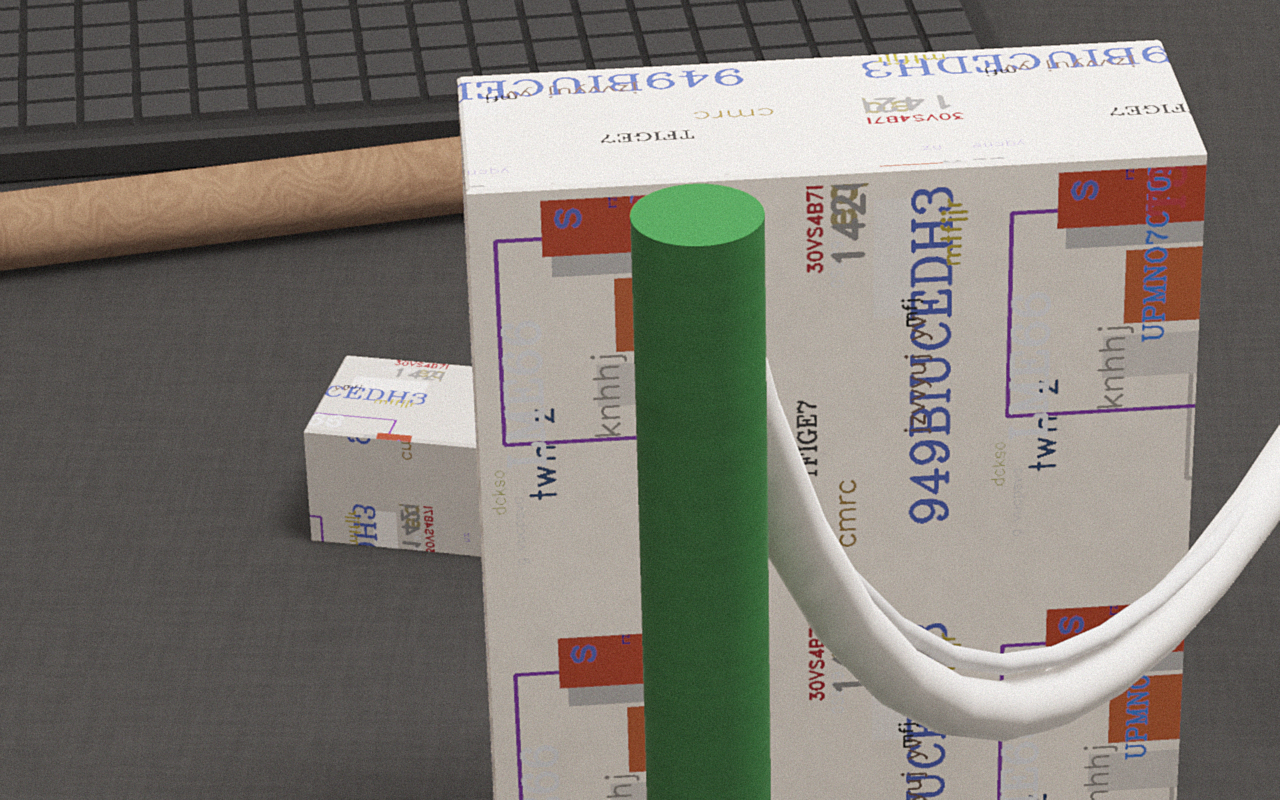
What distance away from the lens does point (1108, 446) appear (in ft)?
3.171

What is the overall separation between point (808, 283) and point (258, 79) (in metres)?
0.533

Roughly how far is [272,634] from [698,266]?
2.024 feet

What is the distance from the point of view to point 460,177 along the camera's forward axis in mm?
1372

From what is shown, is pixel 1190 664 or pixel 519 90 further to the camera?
pixel 1190 664

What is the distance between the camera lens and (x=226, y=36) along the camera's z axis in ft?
4.823

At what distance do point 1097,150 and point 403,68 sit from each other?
54.6cm

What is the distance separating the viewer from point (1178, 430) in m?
0.966

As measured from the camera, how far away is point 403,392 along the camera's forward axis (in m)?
1.215

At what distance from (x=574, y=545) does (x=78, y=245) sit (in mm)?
424

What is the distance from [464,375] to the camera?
4.011ft

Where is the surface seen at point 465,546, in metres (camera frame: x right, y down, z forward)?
(-0.049, 0.041, 1.206)

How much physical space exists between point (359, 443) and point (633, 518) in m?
0.242

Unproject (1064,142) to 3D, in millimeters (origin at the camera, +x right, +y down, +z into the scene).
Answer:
(93, -56, 936)

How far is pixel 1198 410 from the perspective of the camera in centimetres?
126.9

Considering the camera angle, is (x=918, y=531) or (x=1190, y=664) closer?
(x=918, y=531)

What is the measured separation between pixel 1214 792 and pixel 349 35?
0.497 metres

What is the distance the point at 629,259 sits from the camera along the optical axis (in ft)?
3.064

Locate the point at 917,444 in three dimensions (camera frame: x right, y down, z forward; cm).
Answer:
(6.2, 1.0, 96.3)

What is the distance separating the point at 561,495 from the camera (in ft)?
3.159
